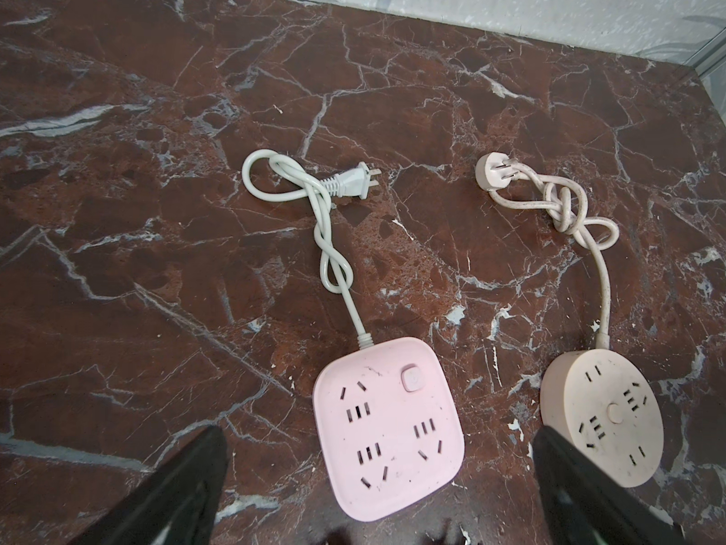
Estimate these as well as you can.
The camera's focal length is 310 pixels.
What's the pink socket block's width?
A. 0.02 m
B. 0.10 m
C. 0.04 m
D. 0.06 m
B
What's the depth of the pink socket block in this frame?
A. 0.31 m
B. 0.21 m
B
